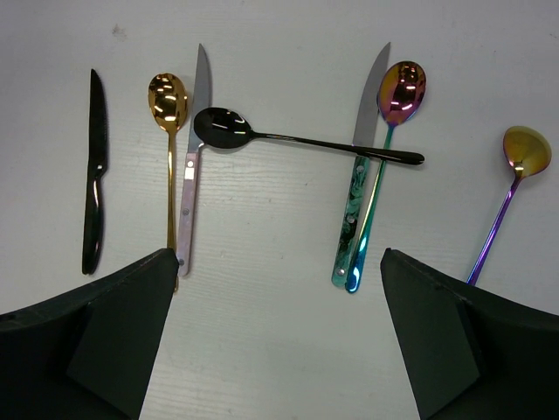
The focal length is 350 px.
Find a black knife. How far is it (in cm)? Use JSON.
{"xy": [93, 225], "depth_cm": 32.6}
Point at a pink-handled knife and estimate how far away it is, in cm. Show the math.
Pixel: (203, 83)
Opposite edges: (180, 276), (206, 56)
Size in pixels = sqrt((206 - 180)^2 + (276 - 56)^2) = 222 px
Physical size ≈ 22.0 cm
Distance from the camera = focal length * physical size / size in pixels = 350 * 22.0 / 222 = 34.7 cm
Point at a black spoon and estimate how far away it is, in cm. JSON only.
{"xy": [220, 127], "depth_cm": 31.5}
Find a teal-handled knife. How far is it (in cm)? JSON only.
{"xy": [368, 115], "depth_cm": 31.5}
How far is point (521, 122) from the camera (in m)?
0.30
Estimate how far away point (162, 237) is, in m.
0.32
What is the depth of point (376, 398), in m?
0.27
